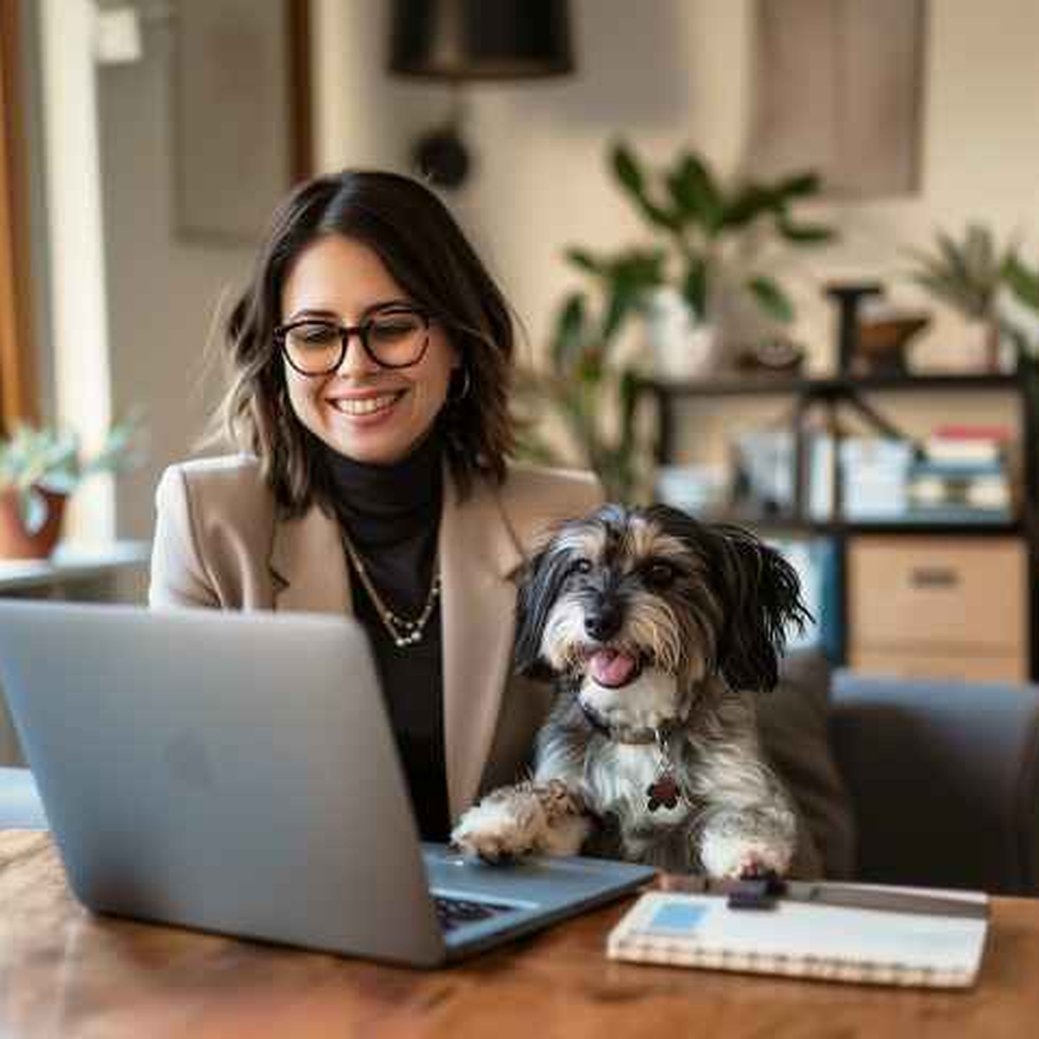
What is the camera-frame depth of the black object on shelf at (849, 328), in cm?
490.2
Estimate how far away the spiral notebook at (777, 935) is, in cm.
109.0
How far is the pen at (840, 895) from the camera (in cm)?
118.0
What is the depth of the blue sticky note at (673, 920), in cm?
113.8
